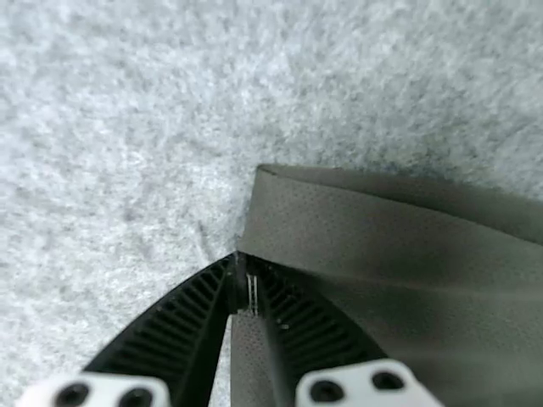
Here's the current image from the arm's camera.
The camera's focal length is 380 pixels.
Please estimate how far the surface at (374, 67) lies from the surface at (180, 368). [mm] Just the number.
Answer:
85
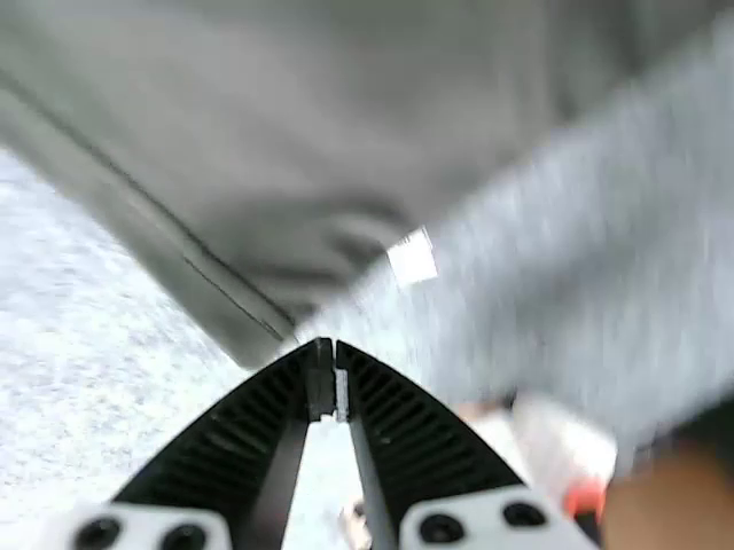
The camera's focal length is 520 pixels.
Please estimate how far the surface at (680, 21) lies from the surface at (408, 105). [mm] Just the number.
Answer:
89
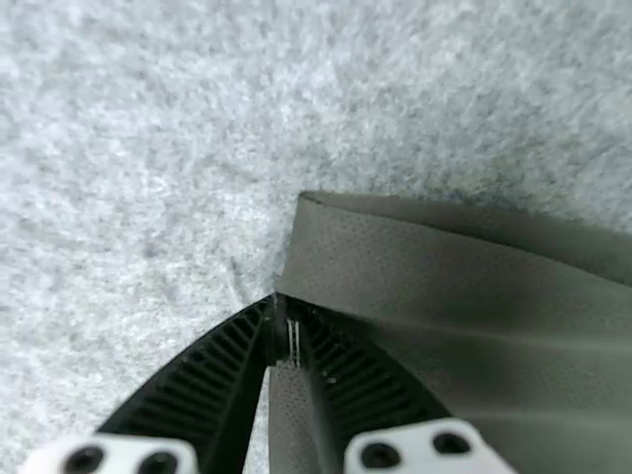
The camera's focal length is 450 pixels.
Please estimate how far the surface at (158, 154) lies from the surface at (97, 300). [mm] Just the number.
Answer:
52
